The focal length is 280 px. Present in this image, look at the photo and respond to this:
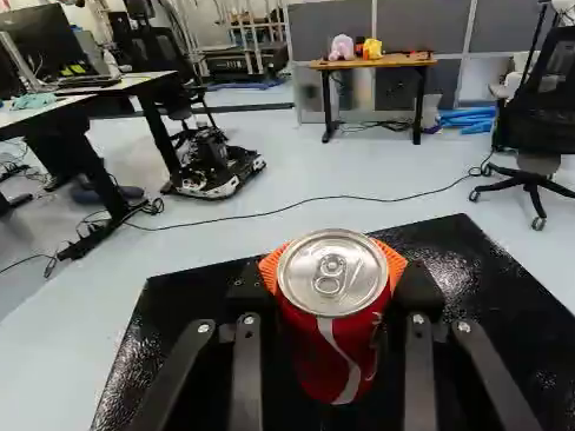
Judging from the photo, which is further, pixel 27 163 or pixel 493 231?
pixel 27 163

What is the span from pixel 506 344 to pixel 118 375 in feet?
1.226

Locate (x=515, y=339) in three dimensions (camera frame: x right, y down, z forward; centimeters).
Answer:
(22.2, 12.2, 24.5)

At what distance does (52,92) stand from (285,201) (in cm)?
147.3

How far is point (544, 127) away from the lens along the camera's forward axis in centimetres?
125.1

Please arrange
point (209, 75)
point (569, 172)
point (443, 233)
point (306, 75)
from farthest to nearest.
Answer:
1. point (209, 75)
2. point (306, 75)
3. point (569, 172)
4. point (443, 233)

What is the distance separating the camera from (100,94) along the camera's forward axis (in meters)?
1.611

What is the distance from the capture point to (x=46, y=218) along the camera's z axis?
2.280 m

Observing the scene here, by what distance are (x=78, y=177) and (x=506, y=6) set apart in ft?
13.411

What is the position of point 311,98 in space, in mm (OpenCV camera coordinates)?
(273, -1294, 3053)

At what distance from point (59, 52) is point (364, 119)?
243.6 cm

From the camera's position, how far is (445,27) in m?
2.277

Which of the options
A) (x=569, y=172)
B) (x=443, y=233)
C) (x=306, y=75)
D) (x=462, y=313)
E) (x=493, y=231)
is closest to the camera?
(x=462, y=313)

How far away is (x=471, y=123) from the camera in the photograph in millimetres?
2474

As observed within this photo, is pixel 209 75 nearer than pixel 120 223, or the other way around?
pixel 120 223

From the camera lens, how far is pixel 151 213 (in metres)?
2.096

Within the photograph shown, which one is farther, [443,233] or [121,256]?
[121,256]

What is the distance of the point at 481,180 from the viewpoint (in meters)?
1.823

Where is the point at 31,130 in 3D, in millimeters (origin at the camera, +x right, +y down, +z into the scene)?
(-1090, -370, 1351)

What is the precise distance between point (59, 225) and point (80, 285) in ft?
2.578

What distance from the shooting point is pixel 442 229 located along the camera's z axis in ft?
1.264

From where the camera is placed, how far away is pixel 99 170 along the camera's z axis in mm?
1785

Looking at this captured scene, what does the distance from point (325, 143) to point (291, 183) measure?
0.797 meters
